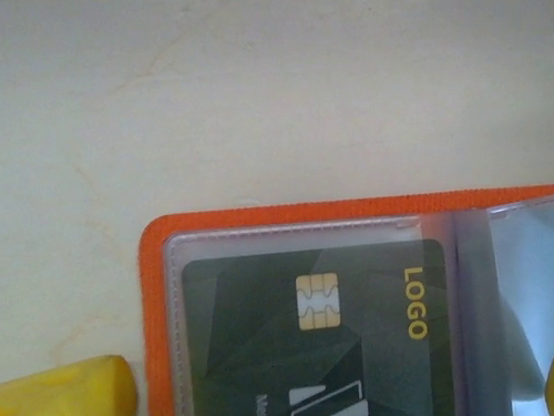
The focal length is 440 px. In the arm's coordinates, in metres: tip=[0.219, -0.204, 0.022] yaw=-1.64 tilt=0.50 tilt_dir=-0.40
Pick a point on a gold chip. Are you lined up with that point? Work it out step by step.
Gold chip: pixel (318, 302)
Where the gripper would land: (339, 376)
Gap right in the picture ≈ -0.005 m
Gap up in the picture ≈ 0.017 m
Picture right, in the arm's axes = (cos(yaw), sin(yaw)) = (cos(-1.64), sin(-1.64)) = (-0.069, -0.998)
Picture up, in the arm's axes = (-sin(yaw), cos(yaw)) = (0.998, -0.069)
Move = gap right · picture right + gap up · picture up = -0.005 · (-0.069, -0.998) + 0.017 · (0.998, -0.069) = (0.017, 0.004) m
Target = tip + move = (0.219, -0.204) + (0.017, 0.004) = (0.236, -0.200) m
Distance to move = √(0.017² + 0.004²) = 0.017 m
Lined up (within 0.02 m)? 0.017 < 0.02, so yes
